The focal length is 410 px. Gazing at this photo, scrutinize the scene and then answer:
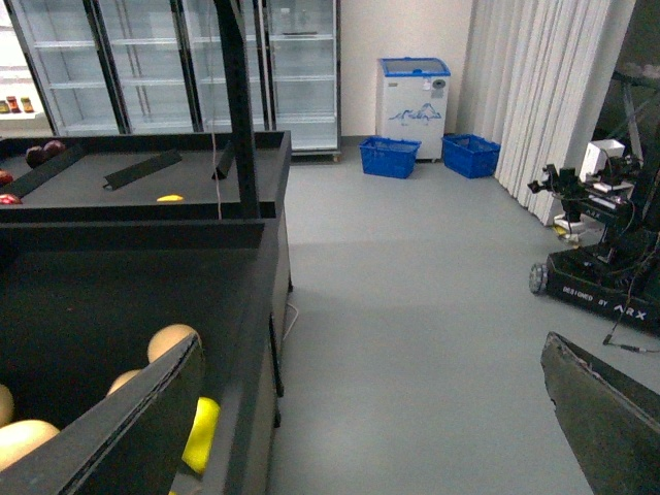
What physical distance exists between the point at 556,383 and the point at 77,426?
0.322ft

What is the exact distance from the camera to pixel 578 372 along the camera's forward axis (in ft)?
0.281

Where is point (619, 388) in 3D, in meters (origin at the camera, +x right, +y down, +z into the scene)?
(0.055, 0.026, 0.077)

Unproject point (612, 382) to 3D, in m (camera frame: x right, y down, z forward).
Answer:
(0.055, 0.025, 0.079)

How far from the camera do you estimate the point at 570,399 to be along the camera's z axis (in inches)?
3.49

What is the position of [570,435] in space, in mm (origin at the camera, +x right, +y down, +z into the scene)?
(53, 40, 89)

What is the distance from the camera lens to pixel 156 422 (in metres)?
0.078

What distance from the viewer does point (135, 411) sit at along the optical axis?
72 millimetres

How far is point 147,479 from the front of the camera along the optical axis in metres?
0.077

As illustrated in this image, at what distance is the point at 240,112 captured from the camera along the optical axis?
89.0cm

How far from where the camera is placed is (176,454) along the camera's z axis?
8.7 centimetres

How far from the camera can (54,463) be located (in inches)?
2.43

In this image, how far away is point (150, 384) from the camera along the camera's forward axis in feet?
0.260
